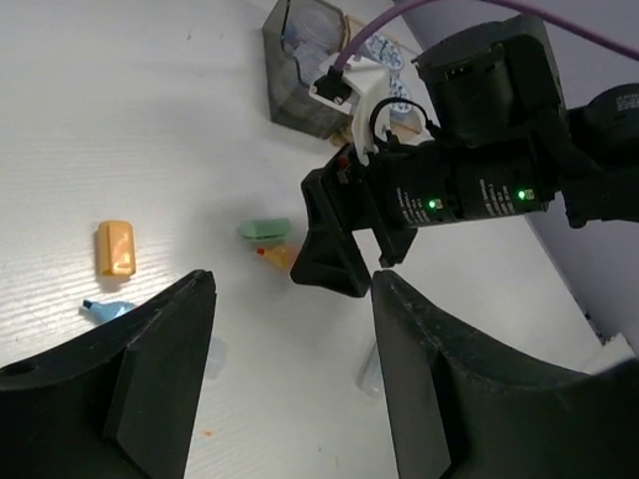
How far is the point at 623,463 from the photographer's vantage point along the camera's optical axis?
3.7 cm

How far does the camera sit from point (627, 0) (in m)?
0.646

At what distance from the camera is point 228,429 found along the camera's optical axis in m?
0.334

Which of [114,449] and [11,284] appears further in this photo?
[11,284]

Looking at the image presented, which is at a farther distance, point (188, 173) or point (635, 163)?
point (188, 173)

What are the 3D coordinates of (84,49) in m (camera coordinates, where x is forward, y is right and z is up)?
(0.409, -0.205, 0.165)

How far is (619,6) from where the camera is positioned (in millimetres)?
652

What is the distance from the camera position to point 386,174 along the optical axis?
340 millimetres

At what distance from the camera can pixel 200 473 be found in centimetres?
31.1

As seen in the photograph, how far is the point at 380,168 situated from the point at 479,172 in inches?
2.79

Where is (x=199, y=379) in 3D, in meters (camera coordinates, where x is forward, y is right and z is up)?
(0.132, -0.033, -0.038)

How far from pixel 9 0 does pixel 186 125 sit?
173 millimetres

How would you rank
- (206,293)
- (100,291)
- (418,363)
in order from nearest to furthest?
(418,363) → (206,293) → (100,291)

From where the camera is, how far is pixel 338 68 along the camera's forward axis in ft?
1.058

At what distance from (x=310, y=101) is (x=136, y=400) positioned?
431 millimetres

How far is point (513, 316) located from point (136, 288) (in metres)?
0.455

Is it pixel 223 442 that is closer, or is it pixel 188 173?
pixel 223 442

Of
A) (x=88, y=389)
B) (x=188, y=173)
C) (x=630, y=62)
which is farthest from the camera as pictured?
(x=630, y=62)

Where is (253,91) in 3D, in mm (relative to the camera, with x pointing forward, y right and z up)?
(511, -71, 158)

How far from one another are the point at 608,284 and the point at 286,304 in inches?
21.94

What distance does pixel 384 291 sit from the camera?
0.127 meters

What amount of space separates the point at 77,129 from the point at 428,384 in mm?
373

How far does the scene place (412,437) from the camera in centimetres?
9.5
